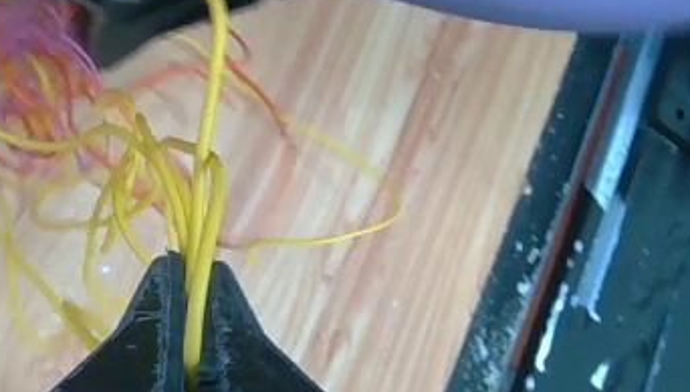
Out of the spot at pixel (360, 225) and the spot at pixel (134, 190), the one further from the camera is the spot at pixel (360, 225).
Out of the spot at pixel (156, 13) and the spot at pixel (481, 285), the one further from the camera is the spot at pixel (481, 285).
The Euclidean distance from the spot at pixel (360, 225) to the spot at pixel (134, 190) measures 10.2 cm.
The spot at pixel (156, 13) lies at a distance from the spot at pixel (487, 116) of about 19.2 cm.
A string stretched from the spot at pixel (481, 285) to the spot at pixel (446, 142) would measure 6.7 cm.
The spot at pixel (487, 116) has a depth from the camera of 42.5 cm.
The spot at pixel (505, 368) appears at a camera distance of 42.4 cm.
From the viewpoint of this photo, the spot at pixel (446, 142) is 41.2 cm away.
